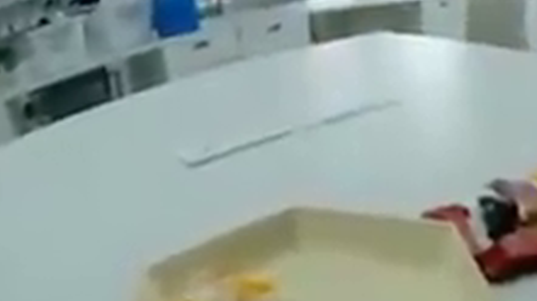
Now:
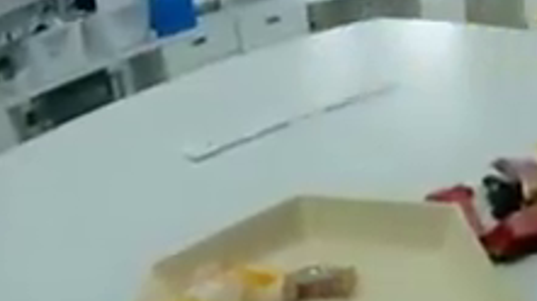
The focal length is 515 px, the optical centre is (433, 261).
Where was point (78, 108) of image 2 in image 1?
[76, 104]
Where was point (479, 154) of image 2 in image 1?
[476, 174]
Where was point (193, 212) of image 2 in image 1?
[188, 216]
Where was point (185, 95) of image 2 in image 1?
[183, 99]
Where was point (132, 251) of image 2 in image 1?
[126, 252]
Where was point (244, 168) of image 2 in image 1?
[241, 175]
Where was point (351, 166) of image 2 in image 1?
[348, 179]
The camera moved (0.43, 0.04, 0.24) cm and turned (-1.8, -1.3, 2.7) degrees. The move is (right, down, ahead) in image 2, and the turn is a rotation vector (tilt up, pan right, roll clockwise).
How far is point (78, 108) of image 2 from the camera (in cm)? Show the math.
In image 1: (76, 104)
Lens distortion: too large to triangulate
Depth by eye ≈ 246.6 cm
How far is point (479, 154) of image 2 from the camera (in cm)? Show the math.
In image 1: (476, 174)
Lens distortion: small
Without the rotation = (476, 174) rotated by (1.8, 1.3, -2.7) degrees = (484, 155)
Parallax in x = 484 - 479 = 5 px, too small to triangulate
Depth by eye ≈ 46.2 cm
